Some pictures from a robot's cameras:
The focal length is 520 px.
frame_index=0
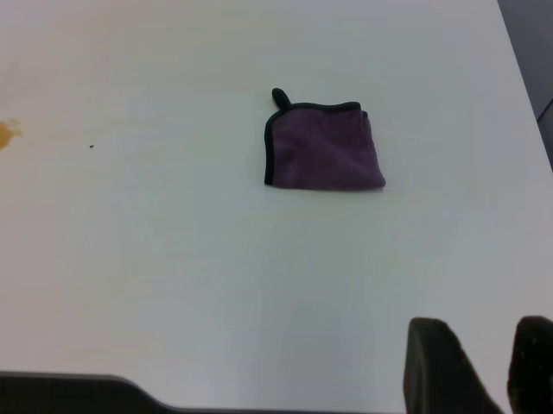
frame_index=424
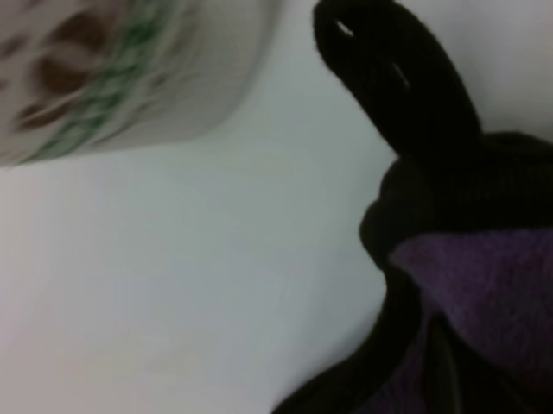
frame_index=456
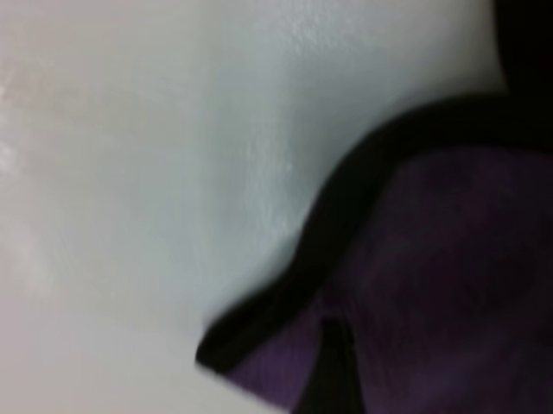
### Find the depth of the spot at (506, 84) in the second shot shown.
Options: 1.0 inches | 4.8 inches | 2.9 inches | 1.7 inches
4.8 inches

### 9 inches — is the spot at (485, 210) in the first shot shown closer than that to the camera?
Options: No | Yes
No

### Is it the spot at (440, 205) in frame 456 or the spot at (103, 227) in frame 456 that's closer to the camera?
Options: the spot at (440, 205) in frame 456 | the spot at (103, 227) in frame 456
the spot at (440, 205) in frame 456

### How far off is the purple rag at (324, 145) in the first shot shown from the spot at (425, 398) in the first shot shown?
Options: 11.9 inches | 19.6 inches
19.6 inches

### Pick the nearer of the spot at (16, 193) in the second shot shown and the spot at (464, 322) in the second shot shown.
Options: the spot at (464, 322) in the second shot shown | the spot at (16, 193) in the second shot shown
the spot at (464, 322) in the second shot shown

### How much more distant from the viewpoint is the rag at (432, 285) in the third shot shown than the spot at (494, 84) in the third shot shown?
0.9 inches

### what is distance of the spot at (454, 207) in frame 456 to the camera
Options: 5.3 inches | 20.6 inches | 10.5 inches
5.3 inches

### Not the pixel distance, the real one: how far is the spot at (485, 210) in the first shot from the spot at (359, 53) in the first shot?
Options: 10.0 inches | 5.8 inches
10.0 inches

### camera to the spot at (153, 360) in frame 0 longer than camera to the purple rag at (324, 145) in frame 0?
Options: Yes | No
No

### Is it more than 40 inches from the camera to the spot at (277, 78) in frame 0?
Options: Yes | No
No

